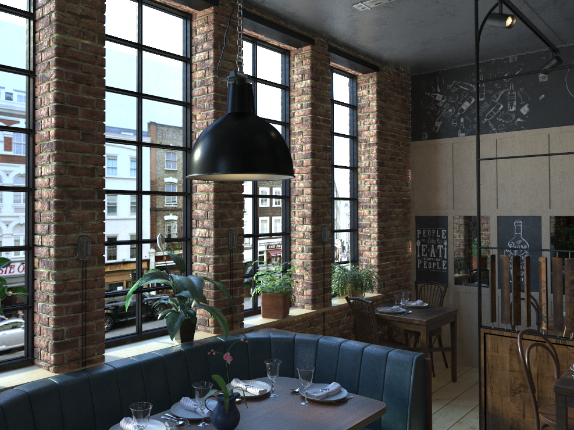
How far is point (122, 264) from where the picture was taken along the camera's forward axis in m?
3.39

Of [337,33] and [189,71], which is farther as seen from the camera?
[337,33]

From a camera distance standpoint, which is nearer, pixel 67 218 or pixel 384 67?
pixel 67 218

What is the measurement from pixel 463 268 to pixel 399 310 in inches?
45.8

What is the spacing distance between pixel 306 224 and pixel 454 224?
6.84ft

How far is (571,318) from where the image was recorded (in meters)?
3.66

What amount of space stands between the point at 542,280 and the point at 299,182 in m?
2.07

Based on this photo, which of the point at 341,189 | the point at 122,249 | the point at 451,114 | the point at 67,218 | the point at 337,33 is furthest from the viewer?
the point at 451,114

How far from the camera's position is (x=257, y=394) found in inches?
113

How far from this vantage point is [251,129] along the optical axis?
227 centimetres

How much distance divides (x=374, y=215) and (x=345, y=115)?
1123 millimetres

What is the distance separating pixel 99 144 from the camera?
2.94 meters

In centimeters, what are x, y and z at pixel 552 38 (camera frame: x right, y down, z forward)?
(248, -167, 502)

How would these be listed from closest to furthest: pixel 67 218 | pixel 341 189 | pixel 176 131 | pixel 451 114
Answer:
pixel 67 218 < pixel 176 131 < pixel 341 189 < pixel 451 114

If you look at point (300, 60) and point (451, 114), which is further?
point (451, 114)

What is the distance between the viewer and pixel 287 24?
4.35 m

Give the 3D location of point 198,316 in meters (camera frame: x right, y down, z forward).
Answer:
(-0.66, 0.76, 3.78)

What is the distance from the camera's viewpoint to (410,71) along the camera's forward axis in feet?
19.8

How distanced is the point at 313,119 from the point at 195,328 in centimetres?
212

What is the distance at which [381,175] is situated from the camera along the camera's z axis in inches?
222

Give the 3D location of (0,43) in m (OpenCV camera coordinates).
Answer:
(-1.61, -0.97, 2.74)

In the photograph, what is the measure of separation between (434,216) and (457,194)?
365 millimetres

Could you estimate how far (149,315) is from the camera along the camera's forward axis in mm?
3568
